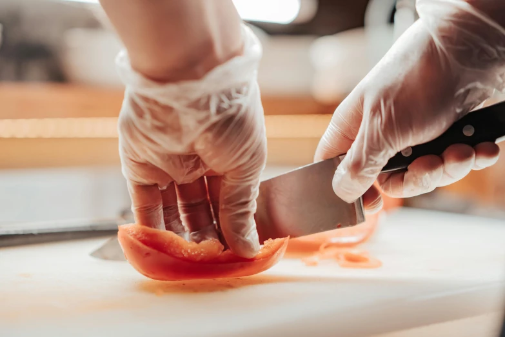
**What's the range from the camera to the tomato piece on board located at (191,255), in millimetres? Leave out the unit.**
336

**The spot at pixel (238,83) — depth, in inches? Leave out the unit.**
12.4

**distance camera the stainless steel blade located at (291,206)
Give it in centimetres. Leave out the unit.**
39.4

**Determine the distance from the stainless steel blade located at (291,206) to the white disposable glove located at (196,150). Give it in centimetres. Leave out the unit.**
9.8

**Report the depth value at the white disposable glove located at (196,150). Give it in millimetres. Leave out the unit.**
325

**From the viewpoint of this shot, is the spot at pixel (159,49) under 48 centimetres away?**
yes

